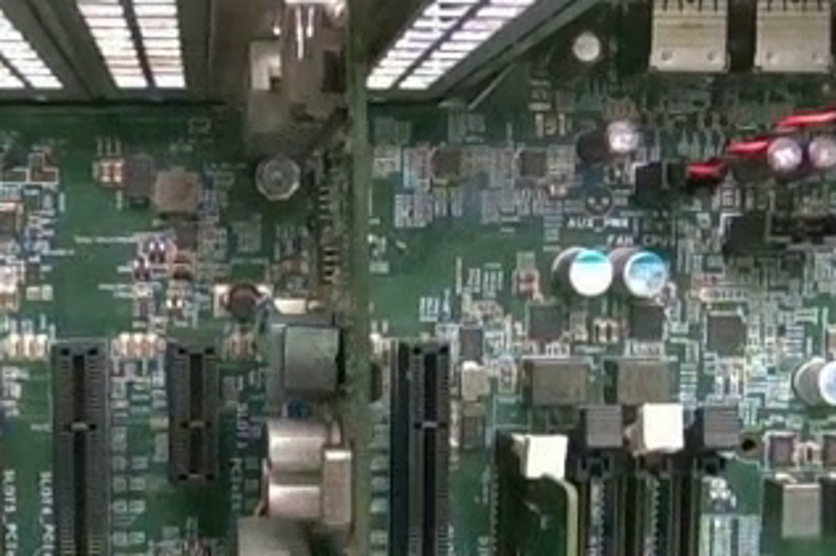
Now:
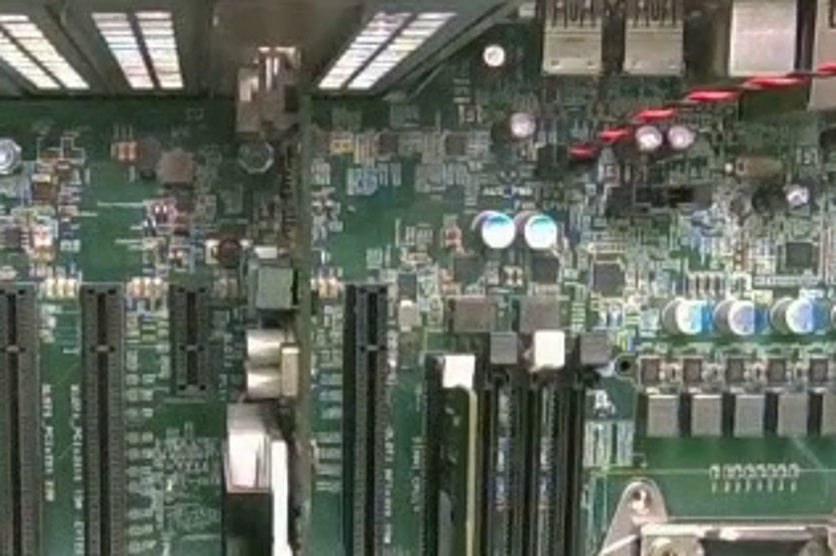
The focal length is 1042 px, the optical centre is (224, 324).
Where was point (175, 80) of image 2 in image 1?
[175, 75]
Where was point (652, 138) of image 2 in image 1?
[789, 153]
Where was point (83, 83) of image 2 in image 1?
[53, 78]
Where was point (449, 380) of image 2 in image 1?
[534, 468]
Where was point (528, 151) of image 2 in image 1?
[624, 172]
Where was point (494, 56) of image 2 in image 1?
[586, 48]
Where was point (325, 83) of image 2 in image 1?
[375, 75]
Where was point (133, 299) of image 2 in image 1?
[120, 360]
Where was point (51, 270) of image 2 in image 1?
[15, 323]
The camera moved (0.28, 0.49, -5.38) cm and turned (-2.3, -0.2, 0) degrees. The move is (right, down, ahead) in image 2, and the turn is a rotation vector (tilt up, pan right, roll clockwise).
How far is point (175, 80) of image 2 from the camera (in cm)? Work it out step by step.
Match in image 1: (175, 75)
Lens distortion: small
Without the rotation = (175, 75) rotated by (2.3, 0.2, 0) degrees = (178, 30)
Disparity in y = 30 - 80 = -50 px
Pixels from centre = 30 - 324 = -294 px
Depth = (focal length × move down - pixels from centre × move ahead) / disparity = (1042 × 0.49 - (-294) × (-5.38)) / (-50) = (510.58 - 1581.72) / (-50) = -1071.14 / (-50) = 21.4 cm
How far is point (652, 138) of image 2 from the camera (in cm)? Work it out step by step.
Match in image 1: (789, 153)
Lens distortion: small
Without the rotation = (789, 153) rotated by (2.3, 0.2, 0) degrees = (798, 109)
Disparity in x = 798 - 652 = 146 px
Pixels from centre = 798 - 224 = 574 px
Depth = (focal length × move right - pixels from centre × move ahead) / disparity = (1042 × 0.28 - 574 × (-5.38)) / 146 = (291.76 - (-3088.12)) / 146 = 3379.88 / 146 = 23.1 cm
